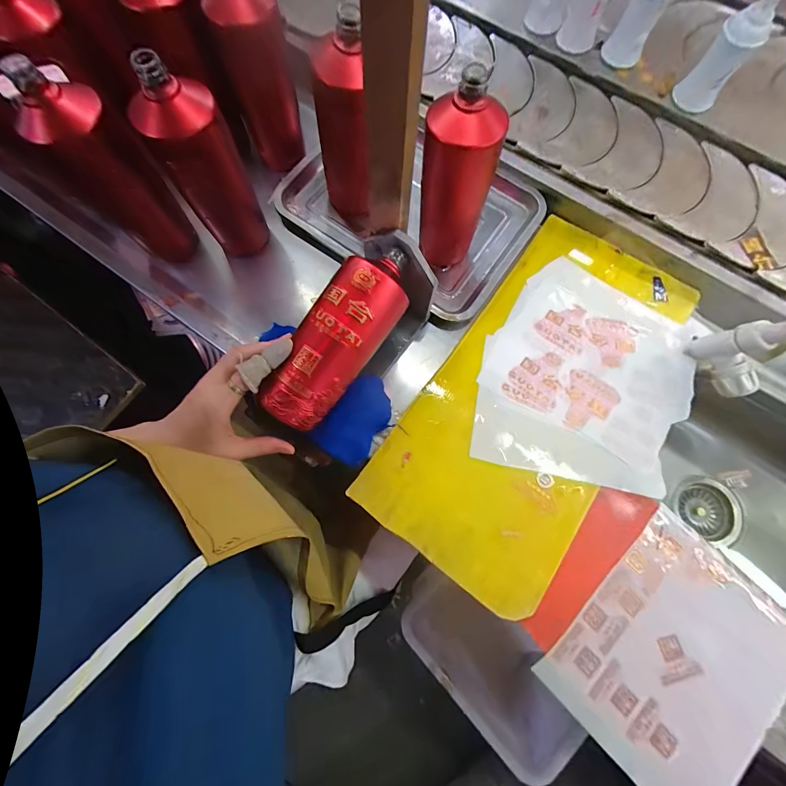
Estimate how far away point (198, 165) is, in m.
0.362
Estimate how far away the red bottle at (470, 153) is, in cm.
39.5
